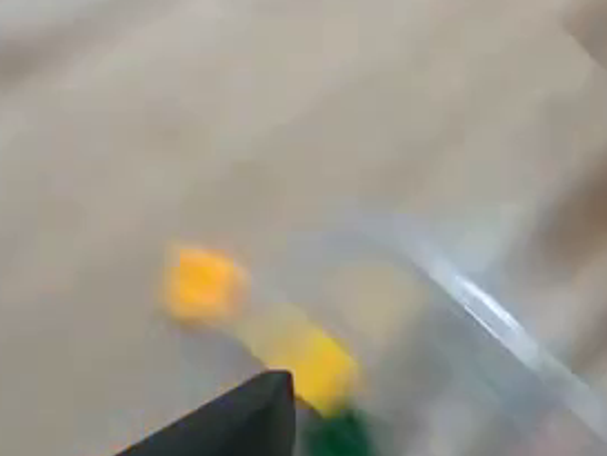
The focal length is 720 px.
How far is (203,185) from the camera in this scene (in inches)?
15.55

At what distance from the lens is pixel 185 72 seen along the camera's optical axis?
409 millimetres

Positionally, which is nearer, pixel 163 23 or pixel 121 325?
pixel 121 325

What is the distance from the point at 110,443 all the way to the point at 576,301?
258 millimetres

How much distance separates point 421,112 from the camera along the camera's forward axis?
1.358 ft

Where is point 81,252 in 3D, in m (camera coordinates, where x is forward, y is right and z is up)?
(0.383, -0.108, -0.013)

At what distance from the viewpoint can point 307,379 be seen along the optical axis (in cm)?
35.1

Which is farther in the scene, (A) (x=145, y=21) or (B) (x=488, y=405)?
(A) (x=145, y=21)

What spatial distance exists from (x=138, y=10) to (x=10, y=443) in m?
0.230

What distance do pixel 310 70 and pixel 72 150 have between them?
0.131m

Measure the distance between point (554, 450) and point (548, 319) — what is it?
73 mm

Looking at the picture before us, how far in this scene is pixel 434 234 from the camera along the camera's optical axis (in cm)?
39.7

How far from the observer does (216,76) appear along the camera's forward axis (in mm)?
410

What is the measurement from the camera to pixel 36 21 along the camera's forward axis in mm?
410

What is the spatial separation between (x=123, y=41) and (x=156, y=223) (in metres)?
0.101

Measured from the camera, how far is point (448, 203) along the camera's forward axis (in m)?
0.402

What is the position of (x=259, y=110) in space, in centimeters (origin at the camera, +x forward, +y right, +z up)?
(40.7, -2.2, 6.3)

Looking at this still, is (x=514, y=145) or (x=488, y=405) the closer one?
(x=488, y=405)

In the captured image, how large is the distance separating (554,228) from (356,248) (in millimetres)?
117

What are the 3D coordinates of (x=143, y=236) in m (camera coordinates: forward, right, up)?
(0.387, -0.079, -0.005)

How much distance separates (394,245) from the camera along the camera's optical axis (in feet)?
1.291
